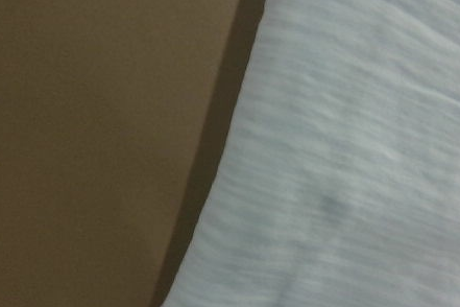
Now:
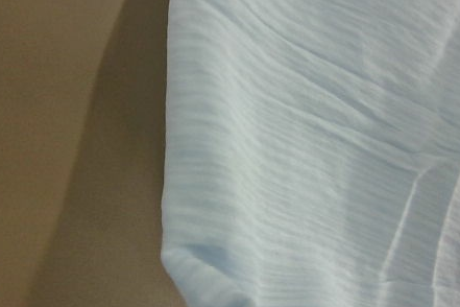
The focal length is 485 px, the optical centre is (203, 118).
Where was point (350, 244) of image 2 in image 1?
out of view
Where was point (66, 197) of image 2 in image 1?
[165, 239]
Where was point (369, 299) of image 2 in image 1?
out of view
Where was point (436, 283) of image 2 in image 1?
out of view
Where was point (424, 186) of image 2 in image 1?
out of view
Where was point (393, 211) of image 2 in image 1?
out of view
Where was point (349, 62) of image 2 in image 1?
out of view
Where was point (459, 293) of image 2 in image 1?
out of view
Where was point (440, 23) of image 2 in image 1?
out of view
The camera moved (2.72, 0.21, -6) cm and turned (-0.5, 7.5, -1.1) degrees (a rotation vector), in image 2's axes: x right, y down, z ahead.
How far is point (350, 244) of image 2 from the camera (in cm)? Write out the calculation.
In image 1: out of view, so can't triangulate
Estimated depth ≈ 24.7 cm
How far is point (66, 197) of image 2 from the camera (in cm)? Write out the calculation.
In image 1: (165, 239)
Lens distortion: small
Corrected for the turn = (165, 239) rotated by (0.5, -7.5, 1.1) degrees = (98, 235)
Disparity in y = 235 − 197 = 38 px
Pixels from centre = 235 − 118 = 117 px
Depth = (focal length × move down − pixels from centre × move ahead) / disparity = (485 × 0.21 − 117 × (-6)) / 38 = (101.85 − (-702)) / 38 = 803.85 / 38 = 21.2 cm
